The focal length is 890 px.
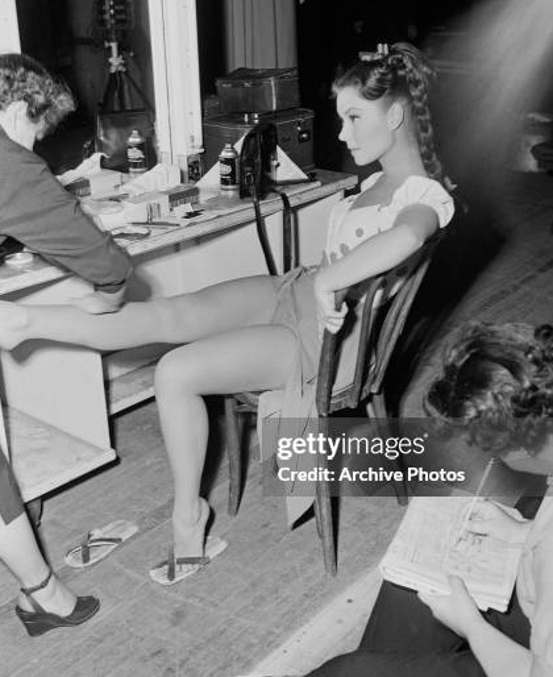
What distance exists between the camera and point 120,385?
9.37 ft

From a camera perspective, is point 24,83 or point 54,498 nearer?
point 24,83

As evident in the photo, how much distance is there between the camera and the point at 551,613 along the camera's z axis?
1143 millimetres

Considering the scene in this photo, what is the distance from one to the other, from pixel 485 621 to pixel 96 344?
1117 millimetres

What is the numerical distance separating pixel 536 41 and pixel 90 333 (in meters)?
6.64

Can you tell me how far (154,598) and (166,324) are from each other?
0.65 meters

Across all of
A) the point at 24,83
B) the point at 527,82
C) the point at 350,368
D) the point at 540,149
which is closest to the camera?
the point at 24,83

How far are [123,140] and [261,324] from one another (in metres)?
1.16

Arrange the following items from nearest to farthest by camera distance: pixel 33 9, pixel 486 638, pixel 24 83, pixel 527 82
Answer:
1. pixel 486 638
2. pixel 24 83
3. pixel 33 9
4. pixel 527 82

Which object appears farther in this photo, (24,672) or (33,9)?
(33,9)

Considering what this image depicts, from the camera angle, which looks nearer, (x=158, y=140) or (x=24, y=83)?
(x=24, y=83)

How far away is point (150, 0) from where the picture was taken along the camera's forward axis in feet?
9.88

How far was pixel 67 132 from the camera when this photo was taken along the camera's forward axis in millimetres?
5921

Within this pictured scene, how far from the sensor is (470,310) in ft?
12.4

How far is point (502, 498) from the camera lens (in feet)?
8.05

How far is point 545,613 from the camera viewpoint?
45.3 inches

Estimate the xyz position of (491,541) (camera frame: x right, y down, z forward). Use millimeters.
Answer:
(374, 354, 1558)

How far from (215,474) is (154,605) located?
0.59m

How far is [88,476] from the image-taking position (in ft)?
8.52

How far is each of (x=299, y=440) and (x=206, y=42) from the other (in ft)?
7.84

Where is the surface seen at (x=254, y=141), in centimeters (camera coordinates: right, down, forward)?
(-7, -64, 287)

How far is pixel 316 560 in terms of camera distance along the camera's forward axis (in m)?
2.23

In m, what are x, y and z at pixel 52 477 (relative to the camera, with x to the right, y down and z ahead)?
(-0.59, 0.36, 2.31)
